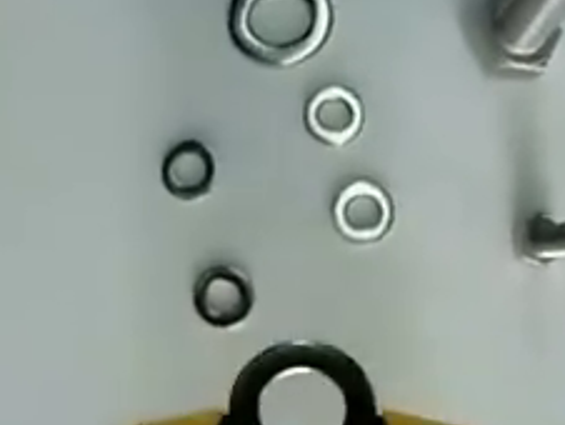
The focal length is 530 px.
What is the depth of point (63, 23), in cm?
18.9
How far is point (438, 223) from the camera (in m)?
0.168
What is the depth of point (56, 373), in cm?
17.0
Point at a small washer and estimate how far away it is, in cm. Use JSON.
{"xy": [358, 193], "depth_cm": 17.1}
